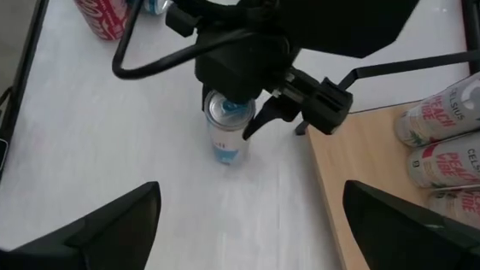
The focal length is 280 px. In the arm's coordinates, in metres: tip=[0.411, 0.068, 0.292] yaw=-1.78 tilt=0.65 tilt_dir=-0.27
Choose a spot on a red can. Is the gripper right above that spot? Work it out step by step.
Red can: pixel (103, 11)
Going straight down, the gripper lands at: (224, 226)
Offset right in the image ≈ -0.167 m
Offset up in the image ≈ 0.278 m
Image right, in the arm's axes = (cos(yaw), sin(yaw)) = (cos(-1.78), sin(-1.78)) = (-0.208, -0.978)
Image up, in the arm's axes = (-sin(yaw), cos(yaw)) = (0.978, -0.208)
Move = offset right × image right + offset up × image up = -0.167 × (-0.208, -0.978) + 0.278 × (0.978, -0.208) = (0.307, 0.106) m
Target = tip + move = (0.411, 0.068) + (0.307, 0.106) = (0.718, 0.174) m
Distance to move = √(0.307² + 0.106²) = 0.325 m
Lined up (within 0.02 m)? 0.325 ≥ 0.02, so no
